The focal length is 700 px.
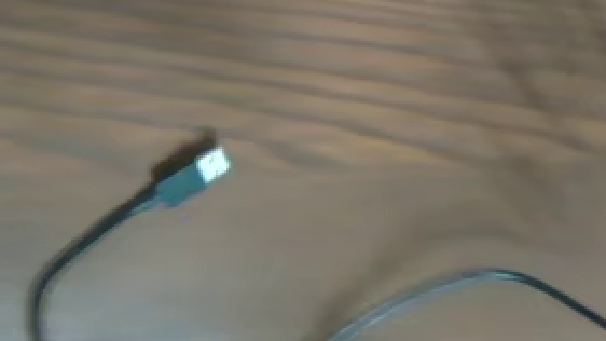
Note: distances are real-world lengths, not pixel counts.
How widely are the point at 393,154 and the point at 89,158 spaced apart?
152 millimetres

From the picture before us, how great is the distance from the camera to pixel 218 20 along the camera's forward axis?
13.21 inches

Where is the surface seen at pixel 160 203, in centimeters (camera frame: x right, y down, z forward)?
(-6.4, 1.6, 31.5)

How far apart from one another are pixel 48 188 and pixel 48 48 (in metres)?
0.06

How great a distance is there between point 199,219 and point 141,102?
2.29 inches

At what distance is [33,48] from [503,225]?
10.02 inches

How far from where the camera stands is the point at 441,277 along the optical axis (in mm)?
368

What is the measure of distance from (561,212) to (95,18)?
272 mm

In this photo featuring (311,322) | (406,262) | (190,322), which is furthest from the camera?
(406,262)

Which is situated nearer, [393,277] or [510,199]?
[393,277]

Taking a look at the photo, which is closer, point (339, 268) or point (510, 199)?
point (339, 268)

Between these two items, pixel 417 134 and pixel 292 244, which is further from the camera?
pixel 417 134

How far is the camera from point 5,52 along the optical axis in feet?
0.97

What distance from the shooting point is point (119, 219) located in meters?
0.31

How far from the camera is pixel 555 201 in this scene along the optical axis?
1.322 feet

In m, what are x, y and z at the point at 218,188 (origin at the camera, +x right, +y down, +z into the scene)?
(-0.039, 0.009, 0.327)

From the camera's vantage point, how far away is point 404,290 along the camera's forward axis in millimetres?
359

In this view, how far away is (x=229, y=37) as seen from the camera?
0.34 meters

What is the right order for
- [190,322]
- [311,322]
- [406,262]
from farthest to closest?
[406,262], [311,322], [190,322]

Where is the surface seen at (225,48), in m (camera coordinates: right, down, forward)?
(-0.037, -0.056, 0.335)

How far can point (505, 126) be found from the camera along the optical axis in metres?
0.39

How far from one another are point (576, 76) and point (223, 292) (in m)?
0.25

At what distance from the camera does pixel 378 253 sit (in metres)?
0.35
